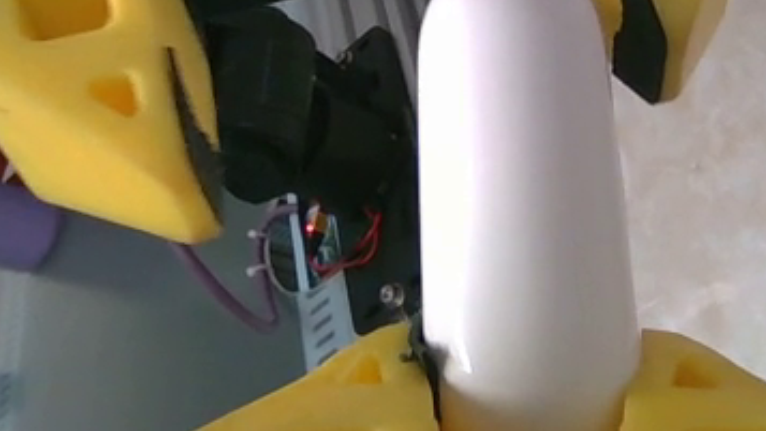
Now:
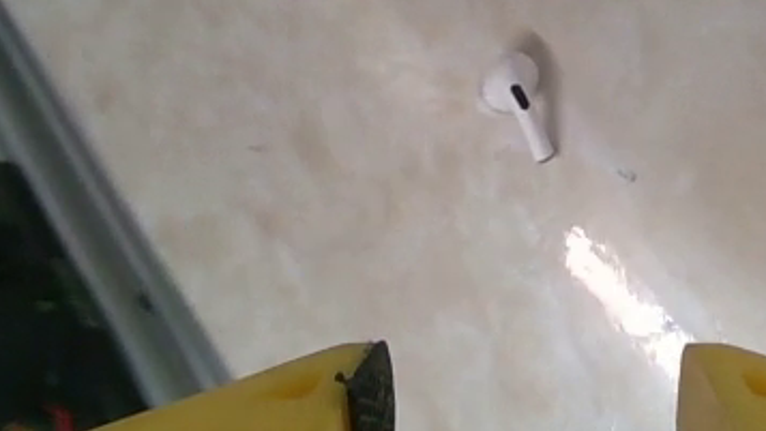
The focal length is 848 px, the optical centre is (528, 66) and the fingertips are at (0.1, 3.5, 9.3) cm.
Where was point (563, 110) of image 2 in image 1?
out of view
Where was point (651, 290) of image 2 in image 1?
out of view
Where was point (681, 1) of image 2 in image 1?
out of view
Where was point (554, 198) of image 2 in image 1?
out of view
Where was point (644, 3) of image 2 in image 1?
out of view
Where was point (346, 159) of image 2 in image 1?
[704, 106]
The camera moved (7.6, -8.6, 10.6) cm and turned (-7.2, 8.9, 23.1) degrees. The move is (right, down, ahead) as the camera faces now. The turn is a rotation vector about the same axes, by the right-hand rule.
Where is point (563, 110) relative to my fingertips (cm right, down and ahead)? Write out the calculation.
In image 1: out of view, so can't triangulate
Depth by eye: about 24.9 cm
Right of the camera = (x - centre x) * depth / focal length = (563 - 528) * 24.9 / 848 = 1.0 cm
Down from the camera = (y - centre y) * depth / focal length = (110 - 66) * 24.9 / 848 = 1.3 cm
From the fingertips = (right, down, depth) - fingertips = (1.0, 1.3, 24.9) - (0.1, 3.5, 9.3) = (0.9, -2.2, 15.6) cm
Between the fingers? no
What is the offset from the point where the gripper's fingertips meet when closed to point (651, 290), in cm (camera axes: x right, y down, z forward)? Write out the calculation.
In image 1: out of view, so can't triangulate
Depth by eye: about 23.0 cm
Right of the camera = (x - centre x) * depth / focal length = (651 - 528) * 23.0 / 848 = 3.3 cm
Down from the camera = (y - centre y) * depth / focal length = (290 - 66) * 23.0 / 848 = 6.1 cm
From the fingertips = (right, down, depth) - fingertips = (3.3, 6.1, 23.0) - (0.1, 3.5, 9.3) = (3.2, 2.6, 13.7) cm
Between the fingers? no
